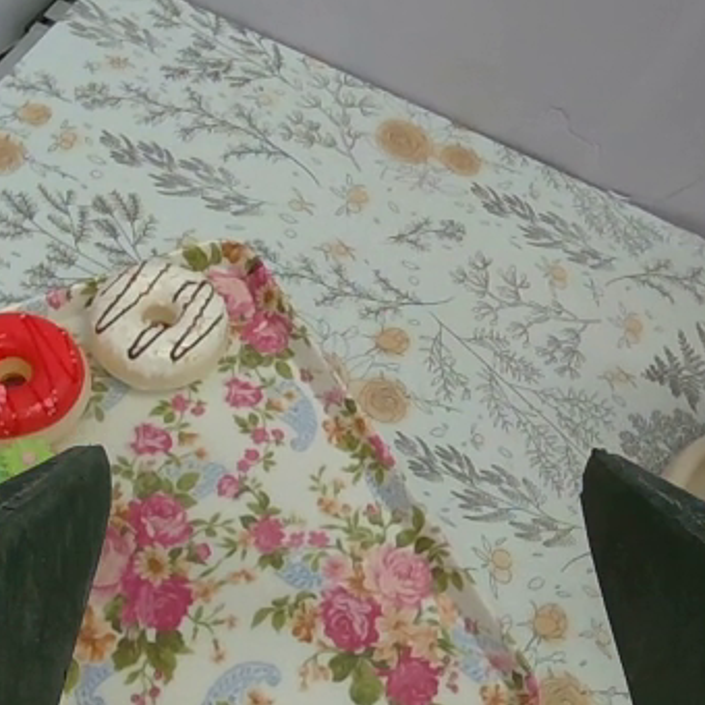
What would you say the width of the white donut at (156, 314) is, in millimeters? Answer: About 64 millimeters.
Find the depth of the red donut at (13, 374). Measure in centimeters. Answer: About 36.7 centimeters.
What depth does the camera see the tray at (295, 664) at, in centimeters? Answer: About 36.1 centimeters.
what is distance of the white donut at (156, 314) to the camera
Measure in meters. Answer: About 0.408 meters.
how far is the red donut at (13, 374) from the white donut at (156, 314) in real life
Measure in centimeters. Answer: About 7.5 centimeters.
